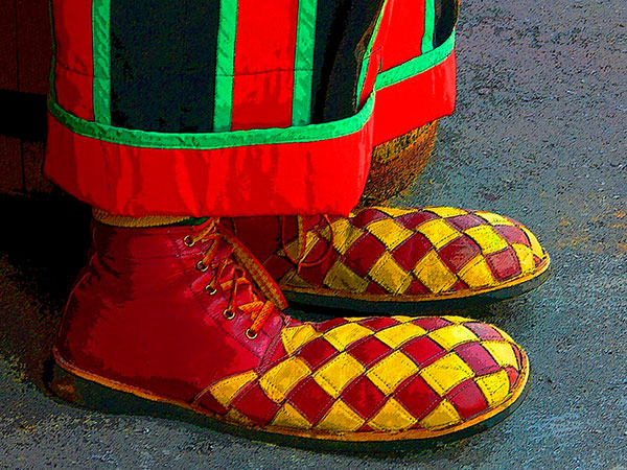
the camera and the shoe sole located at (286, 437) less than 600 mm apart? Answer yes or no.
no
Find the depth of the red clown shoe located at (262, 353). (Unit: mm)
1138 mm
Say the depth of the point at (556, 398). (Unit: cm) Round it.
120 cm
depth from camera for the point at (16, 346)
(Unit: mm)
1226 mm
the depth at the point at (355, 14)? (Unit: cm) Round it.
101 cm
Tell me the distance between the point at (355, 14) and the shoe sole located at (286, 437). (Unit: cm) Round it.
35 cm
